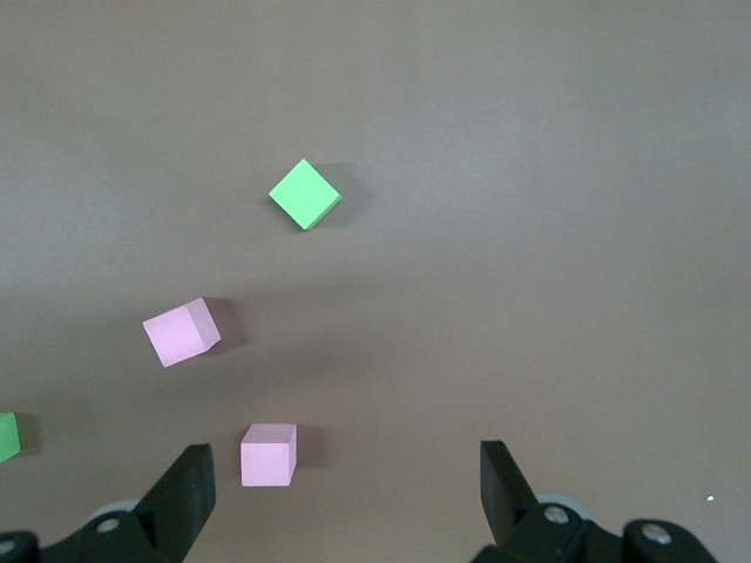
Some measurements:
- Wrist camera view: which way, up or down, to aim the gripper at the green block at (303, 192)?
- up
- Would the gripper still be short of the green block at (303, 192) after advancing 30cm in the direction it points?
- yep
- Is the green block at (303, 192) on the left or right of the gripper as seen in the photo?
- left
